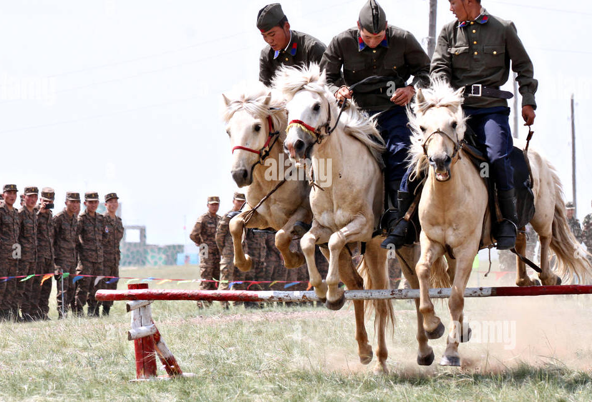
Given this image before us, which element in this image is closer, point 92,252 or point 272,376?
point 272,376

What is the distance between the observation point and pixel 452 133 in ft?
44.9

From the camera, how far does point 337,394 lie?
13.2 meters

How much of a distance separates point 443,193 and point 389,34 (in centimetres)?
274

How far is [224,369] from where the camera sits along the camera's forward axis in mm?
16142

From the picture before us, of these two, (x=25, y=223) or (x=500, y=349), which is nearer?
(x=500, y=349)

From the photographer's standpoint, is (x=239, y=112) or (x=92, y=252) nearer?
(x=239, y=112)

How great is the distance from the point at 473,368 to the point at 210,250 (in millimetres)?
18752

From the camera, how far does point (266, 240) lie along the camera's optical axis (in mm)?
36626

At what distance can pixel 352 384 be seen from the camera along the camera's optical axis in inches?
556

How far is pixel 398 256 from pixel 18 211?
15836 millimetres

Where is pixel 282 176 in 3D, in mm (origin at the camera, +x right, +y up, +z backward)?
(-129, 232, -15969)

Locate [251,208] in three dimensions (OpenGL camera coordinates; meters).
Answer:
(-0.43, -0.07, -16.31)

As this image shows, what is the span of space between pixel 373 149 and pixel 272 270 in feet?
71.7

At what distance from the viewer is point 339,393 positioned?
1328 cm

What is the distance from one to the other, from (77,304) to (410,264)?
1644 centimetres

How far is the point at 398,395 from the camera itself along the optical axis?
42.8 feet

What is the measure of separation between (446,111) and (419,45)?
8.58ft

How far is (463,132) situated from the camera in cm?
1398

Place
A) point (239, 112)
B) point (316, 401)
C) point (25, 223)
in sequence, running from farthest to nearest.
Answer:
point (25, 223) > point (239, 112) > point (316, 401)

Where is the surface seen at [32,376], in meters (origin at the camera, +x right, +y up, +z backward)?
(-2.36, -1.58, -15.20)

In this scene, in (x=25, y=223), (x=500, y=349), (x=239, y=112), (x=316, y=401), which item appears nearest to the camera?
(x=316, y=401)

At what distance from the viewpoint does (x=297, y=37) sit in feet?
57.9
